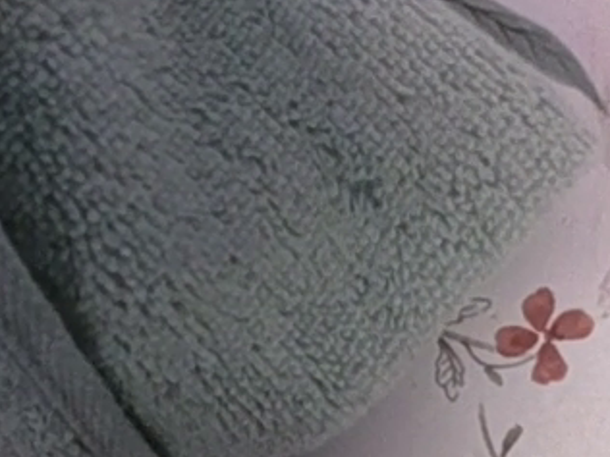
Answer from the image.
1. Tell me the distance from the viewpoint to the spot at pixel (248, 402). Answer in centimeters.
8.0
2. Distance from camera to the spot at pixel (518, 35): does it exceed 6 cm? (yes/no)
Yes.
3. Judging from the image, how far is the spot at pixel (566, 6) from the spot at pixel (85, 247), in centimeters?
7.9
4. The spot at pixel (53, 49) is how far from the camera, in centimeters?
6.4
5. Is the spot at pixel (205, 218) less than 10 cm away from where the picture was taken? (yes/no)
Yes.
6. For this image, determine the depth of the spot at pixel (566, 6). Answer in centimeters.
9.5
